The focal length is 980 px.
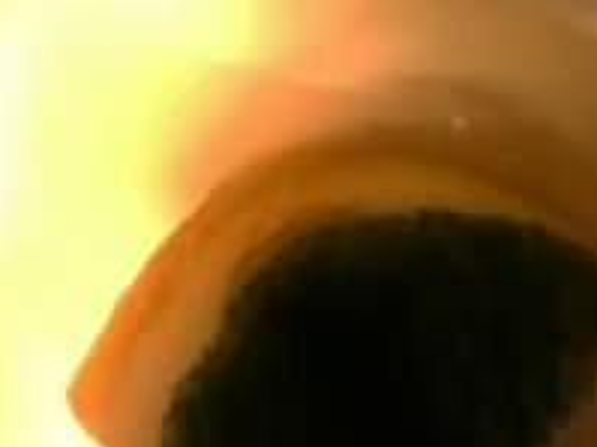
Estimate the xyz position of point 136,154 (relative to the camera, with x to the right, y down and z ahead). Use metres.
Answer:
(-0.017, -0.008, 0.111)

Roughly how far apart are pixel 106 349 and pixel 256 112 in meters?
0.04

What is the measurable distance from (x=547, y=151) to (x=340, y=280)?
0.92 inches

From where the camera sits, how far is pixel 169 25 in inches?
4.06

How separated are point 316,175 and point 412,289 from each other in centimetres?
1.9

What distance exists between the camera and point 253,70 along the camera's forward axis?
102 millimetres

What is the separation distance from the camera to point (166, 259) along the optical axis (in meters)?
0.11

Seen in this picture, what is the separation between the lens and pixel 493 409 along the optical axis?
0.268 feet

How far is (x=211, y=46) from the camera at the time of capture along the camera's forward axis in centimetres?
10.2

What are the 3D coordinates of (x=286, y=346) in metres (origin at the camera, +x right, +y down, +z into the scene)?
(-0.001, 0.011, 0.092)

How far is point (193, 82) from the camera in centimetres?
10.5

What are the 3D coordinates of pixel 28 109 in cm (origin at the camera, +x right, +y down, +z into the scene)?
(-3.0, -1.3, 11.4)

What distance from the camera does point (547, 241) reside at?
3.68 inches

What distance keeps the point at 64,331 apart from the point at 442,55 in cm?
6.1

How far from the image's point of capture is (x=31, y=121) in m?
0.11

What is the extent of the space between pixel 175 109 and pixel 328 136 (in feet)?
0.06

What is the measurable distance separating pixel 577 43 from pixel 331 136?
0.092ft

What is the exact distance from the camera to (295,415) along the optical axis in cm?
8.9
